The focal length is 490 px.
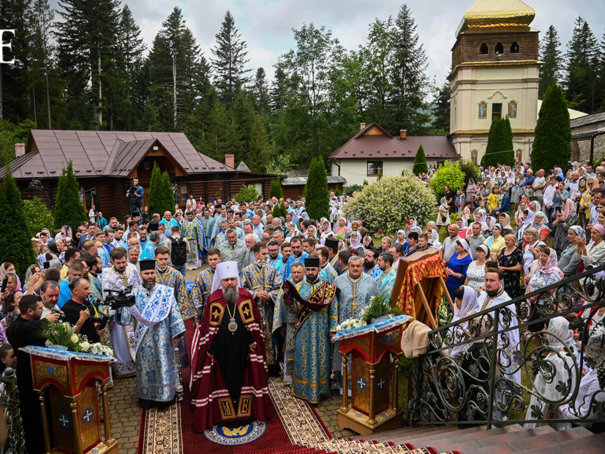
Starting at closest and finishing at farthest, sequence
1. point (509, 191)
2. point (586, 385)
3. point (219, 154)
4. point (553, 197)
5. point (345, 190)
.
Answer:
point (586, 385)
point (553, 197)
point (509, 191)
point (345, 190)
point (219, 154)

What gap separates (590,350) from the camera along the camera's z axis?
380cm

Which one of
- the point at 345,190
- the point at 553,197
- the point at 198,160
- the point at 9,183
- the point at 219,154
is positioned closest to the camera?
the point at 9,183

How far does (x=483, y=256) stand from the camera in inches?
319

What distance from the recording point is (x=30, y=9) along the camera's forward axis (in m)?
9.36

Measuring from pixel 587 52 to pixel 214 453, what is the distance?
223 ft

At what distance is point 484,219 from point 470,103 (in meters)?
31.0

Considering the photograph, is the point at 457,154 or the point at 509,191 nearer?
the point at 509,191

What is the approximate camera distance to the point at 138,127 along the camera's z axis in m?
44.9

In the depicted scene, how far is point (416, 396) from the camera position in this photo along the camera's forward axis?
18.8 ft

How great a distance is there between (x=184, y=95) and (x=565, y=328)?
4796cm

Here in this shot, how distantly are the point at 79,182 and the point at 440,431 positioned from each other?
23775mm

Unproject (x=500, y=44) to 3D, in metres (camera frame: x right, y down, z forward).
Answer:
(15.97, -14.75, 39.46)

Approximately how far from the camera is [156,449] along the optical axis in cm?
576

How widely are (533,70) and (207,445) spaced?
41474mm

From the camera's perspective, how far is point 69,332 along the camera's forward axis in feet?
16.9

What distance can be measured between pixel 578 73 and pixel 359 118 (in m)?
25.7

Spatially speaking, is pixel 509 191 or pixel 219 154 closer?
pixel 509 191

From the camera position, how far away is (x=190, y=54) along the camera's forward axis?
49285 mm

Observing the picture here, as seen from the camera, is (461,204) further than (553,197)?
Yes

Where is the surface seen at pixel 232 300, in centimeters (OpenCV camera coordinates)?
(-92, 97, 638)

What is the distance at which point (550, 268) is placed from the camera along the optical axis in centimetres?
779

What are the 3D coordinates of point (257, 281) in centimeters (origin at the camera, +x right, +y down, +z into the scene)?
(-77, 92, 827)
